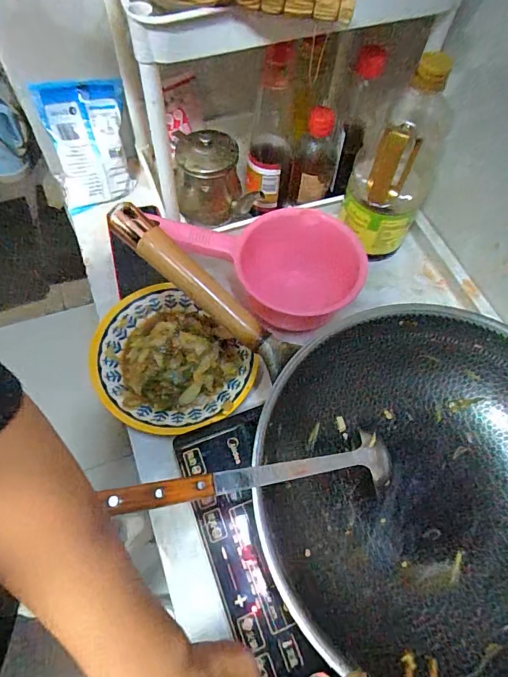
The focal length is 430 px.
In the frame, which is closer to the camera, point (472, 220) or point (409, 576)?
point (409, 576)

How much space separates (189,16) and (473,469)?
49.9 cm

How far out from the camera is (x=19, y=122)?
1498 millimetres

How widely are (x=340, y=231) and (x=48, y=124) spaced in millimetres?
425

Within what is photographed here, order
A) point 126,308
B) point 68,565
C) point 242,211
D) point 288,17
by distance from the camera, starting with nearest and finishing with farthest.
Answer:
point 68,565 → point 288,17 → point 126,308 → point 242,211

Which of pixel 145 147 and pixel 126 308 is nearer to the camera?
pixel 126 308

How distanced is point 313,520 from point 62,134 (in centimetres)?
58.7

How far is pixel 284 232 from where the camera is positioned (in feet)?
1.857

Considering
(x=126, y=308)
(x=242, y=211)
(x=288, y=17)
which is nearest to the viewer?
(x=288, y=17)

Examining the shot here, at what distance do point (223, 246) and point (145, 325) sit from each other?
5.52 inches

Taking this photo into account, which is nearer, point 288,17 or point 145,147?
point 288,17

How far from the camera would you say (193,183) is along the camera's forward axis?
0.555m

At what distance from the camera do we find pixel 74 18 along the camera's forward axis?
50.2 centimetres

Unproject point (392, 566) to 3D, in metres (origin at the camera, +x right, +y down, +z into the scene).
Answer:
(0.128, 0.211, 0.395)

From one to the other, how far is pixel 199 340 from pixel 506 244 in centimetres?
38.6

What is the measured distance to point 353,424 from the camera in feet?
1.490

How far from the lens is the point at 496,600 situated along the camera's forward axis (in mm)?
379

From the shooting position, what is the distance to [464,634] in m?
0.359

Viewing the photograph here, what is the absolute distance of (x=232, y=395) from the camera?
1.640ft

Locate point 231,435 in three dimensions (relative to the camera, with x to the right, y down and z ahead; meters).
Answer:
(-0.023, 0.102, 0.448)

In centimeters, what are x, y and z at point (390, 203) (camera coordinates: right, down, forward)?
(17.0, -16.8, 53.1)

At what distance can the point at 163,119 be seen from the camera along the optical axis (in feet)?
1.697

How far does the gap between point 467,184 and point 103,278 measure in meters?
0.513
